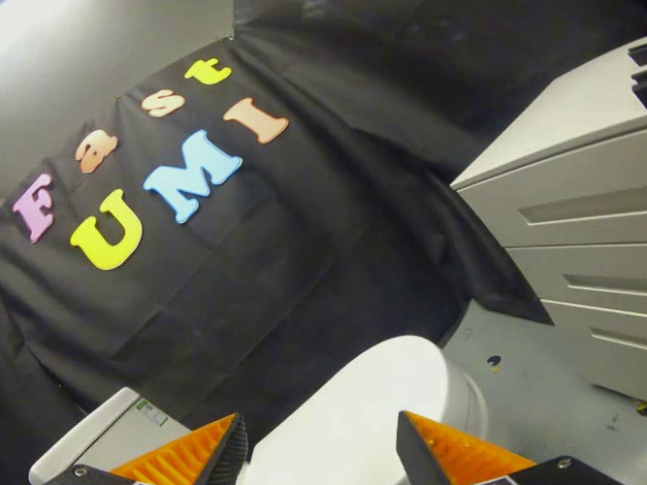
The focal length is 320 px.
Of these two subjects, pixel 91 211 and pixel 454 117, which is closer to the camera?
pixel 454 117

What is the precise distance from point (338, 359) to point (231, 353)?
0.359 metres

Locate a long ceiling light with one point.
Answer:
(7, 21)

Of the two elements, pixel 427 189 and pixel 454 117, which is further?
pixel 427 189

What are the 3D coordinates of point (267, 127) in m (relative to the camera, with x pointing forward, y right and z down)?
(1.154, -0.215, -0.519)

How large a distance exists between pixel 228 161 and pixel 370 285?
728 millimetres

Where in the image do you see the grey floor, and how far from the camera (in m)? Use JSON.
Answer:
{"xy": [559, 399], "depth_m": 0.414}

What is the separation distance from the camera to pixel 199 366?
0.937 meters

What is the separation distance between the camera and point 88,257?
3.286ft

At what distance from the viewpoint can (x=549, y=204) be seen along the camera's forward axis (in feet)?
0.811

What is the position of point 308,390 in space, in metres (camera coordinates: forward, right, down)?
(0.952, -0.050, 0.563)

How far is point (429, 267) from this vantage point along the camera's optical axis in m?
1.084

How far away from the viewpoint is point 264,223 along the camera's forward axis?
1.075 metres

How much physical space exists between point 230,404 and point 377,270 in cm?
73.6

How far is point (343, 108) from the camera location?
1018 mm

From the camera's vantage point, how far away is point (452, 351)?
0.844 m

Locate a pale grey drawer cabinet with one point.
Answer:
(627, 253)

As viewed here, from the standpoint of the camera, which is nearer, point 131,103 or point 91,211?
point 91,211

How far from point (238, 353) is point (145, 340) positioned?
1.148 ft

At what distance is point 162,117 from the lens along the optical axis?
3.891 ft
